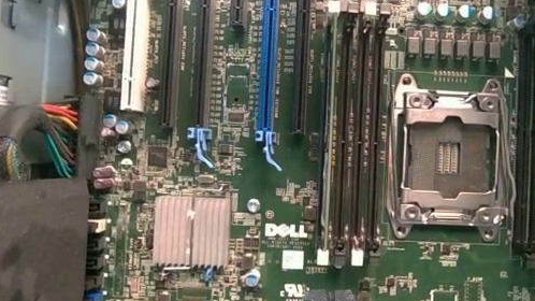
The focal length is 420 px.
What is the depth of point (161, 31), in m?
0.266
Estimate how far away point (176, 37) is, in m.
0.260
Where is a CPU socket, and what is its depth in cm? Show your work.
Location: (447, 154)
Edges: (446, 225), (452, 92)
Apparent span = √((452 − 446)² + (225 − 92)²) = 133 px
True span ≈ 8.4 cm
Depth = focal length × true span ÷ apparent span = 420 × 8.4 ÷ 133 = 26.5 cm
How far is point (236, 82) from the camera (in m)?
0.268
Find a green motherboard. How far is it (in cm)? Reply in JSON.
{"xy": [459, 277], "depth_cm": 26.8}
